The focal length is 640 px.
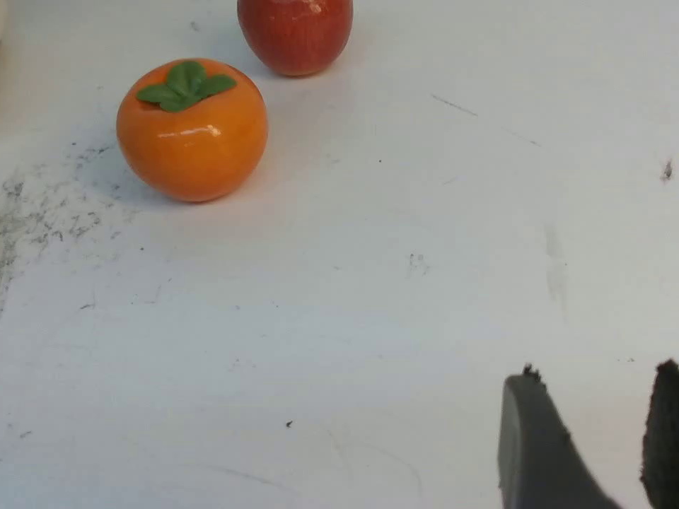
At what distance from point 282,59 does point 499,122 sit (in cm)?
15.8

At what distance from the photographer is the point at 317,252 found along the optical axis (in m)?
0.332

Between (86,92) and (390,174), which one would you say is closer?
(390,174)

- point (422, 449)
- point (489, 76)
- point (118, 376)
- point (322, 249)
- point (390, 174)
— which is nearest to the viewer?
point (422, 449)

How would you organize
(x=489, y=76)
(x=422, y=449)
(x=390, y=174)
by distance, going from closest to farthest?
(x=422, y=449) → (x=390, y=174) → (x=489, y=76)

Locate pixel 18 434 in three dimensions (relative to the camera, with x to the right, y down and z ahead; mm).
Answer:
(-133, 75, 267)

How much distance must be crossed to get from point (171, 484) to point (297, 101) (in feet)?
0.940

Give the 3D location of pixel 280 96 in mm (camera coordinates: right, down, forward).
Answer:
(-42, -112, 458)

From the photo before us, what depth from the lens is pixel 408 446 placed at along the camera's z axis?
0.245 m

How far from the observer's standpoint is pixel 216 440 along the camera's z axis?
10.06 inches

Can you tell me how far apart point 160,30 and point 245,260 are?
32.2 centimetres

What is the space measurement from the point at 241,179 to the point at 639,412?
231 millimetres

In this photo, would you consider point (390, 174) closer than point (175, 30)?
Yes

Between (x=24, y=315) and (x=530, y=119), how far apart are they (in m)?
0.311

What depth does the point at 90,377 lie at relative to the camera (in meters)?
0.285

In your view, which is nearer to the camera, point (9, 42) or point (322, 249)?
point (322, 249)

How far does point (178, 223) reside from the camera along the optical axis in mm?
361

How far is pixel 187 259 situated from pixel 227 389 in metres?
0.091

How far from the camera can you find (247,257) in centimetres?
33.4

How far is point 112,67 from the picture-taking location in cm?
51.7

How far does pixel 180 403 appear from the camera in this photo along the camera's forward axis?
0.270 m

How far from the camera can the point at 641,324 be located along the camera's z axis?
0.278 m

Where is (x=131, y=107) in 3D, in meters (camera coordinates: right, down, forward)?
(-0.112, -0.079, 0.349)
